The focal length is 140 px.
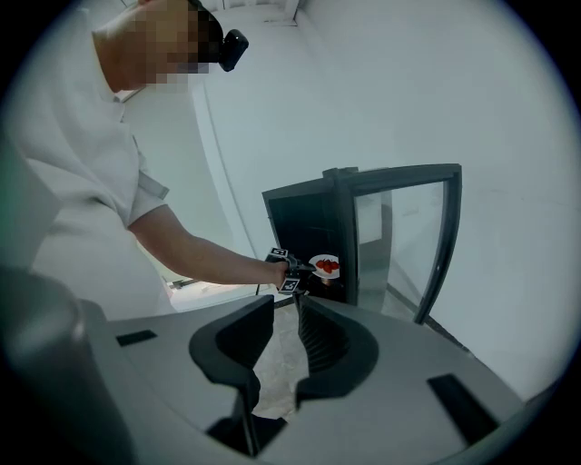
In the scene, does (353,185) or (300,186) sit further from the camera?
(300,186)

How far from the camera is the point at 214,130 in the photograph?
73.9cm

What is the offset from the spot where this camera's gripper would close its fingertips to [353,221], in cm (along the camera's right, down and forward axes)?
(12.2, -7.0, 13.0)

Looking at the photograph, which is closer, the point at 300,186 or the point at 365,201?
the point at 365,201

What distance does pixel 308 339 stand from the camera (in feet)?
0.304

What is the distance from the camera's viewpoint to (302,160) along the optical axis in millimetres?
901

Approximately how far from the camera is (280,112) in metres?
0.776

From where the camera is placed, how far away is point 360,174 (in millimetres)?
214

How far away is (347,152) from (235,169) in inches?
32.29

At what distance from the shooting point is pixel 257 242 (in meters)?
1.017

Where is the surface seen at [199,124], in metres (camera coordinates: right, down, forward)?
(-0.628, -0.729, 0.700)

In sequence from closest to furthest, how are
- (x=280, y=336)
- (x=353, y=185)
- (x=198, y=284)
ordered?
(x=353, y=185) → (x=280, y=336) → (x=198, y=284)

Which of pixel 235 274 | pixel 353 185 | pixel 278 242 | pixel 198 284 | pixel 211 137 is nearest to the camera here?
pixel 353 185

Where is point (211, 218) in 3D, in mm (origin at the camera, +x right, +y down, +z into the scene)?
(-632, -99, 1015)

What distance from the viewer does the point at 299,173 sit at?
3.040 feet

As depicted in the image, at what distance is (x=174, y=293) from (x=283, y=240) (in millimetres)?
1511

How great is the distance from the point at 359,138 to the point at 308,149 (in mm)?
423

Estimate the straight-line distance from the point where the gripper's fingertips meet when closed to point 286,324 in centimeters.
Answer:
119.3

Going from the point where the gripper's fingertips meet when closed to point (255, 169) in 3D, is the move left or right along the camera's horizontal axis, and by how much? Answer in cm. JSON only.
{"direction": "left", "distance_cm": 23.0}

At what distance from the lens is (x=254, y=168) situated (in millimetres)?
867

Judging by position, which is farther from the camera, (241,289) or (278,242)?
(241,289)

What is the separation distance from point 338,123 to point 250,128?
63.7 centimetres

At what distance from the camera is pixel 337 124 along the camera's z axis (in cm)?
83.9

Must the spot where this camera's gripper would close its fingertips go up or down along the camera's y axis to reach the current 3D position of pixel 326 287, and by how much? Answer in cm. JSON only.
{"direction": "down", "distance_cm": 28.6}

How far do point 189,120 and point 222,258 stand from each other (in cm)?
121.1

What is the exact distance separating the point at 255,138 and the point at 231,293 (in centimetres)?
123.8

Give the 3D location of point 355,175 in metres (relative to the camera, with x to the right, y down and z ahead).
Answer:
(0.111, -0.094, 0.213)
